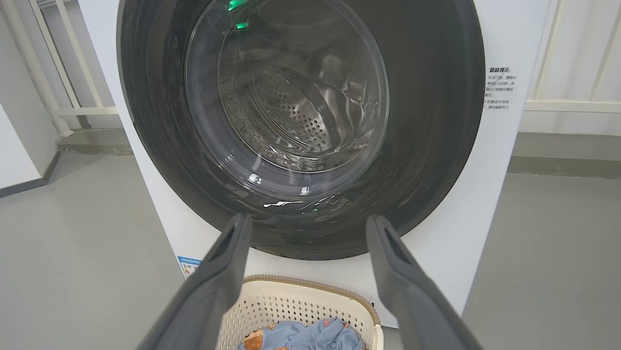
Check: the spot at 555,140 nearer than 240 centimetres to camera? Yes.
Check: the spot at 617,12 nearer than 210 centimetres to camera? Yes.
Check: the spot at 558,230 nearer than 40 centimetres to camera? No.
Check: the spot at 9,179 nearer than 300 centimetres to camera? Yes.
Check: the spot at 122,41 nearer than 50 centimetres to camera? Yes.
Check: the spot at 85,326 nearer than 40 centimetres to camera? No.
